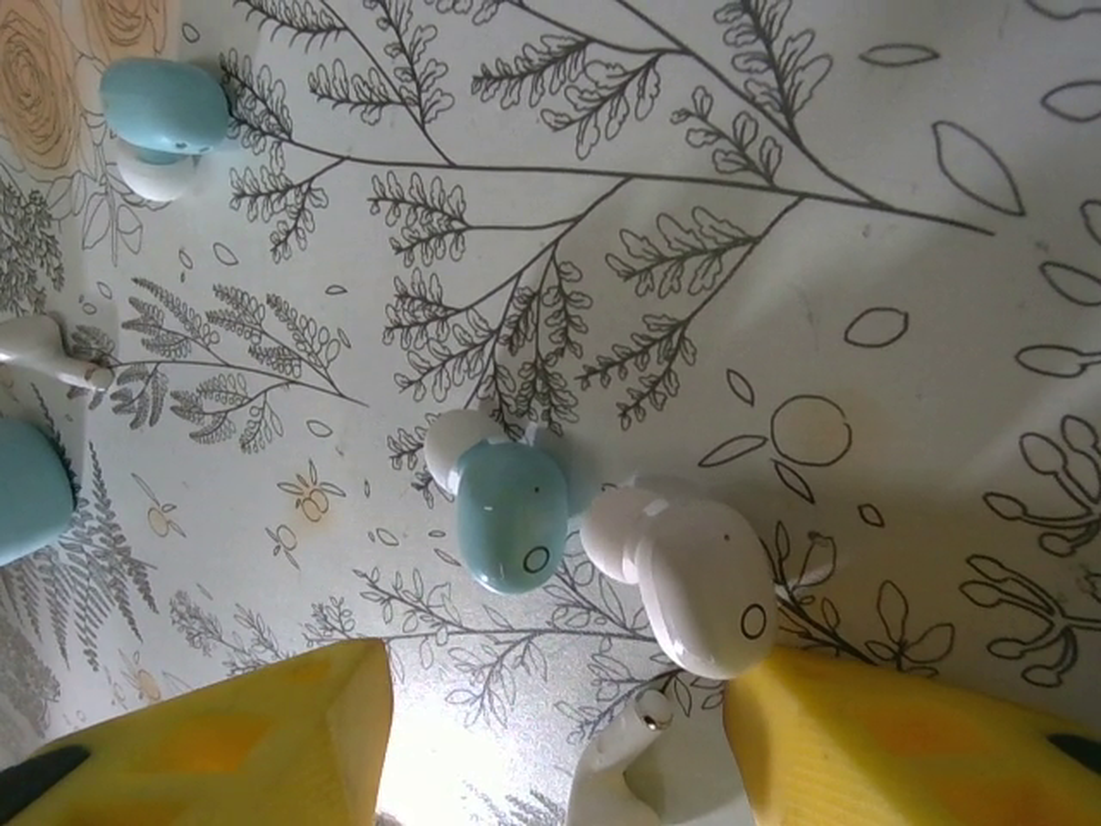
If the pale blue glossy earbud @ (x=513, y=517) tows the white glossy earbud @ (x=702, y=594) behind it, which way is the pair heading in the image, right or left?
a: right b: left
b
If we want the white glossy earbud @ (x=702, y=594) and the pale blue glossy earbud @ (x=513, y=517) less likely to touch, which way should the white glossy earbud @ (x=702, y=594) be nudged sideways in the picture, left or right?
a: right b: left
a
